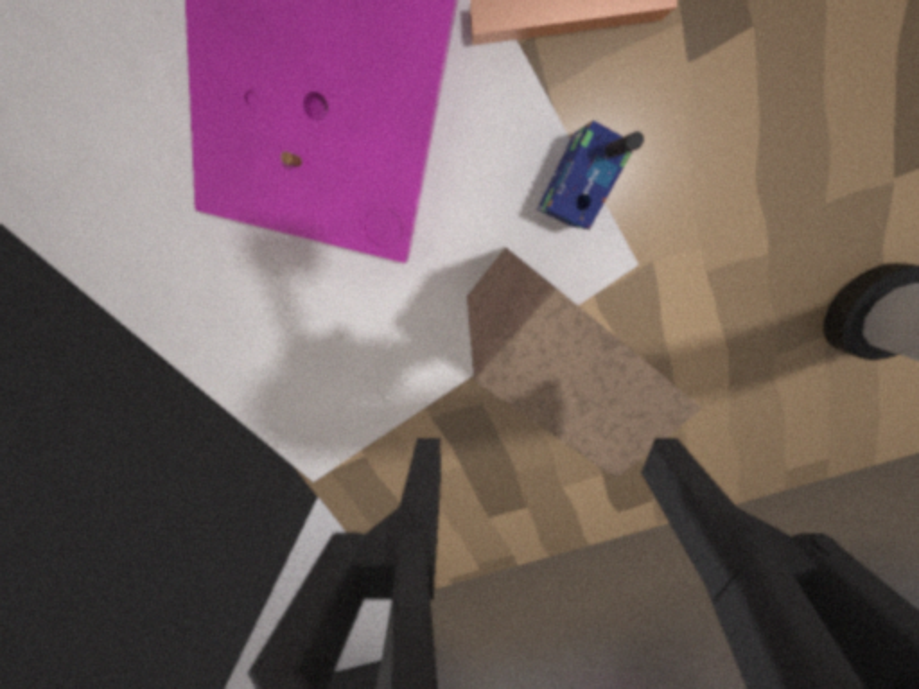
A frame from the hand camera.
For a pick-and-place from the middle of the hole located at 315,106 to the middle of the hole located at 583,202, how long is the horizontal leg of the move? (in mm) About 203 mm
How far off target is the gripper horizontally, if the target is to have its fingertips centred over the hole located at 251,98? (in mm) About 229 mm
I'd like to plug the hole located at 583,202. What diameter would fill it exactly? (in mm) About 12 mm
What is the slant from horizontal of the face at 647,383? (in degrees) About 0 degrees
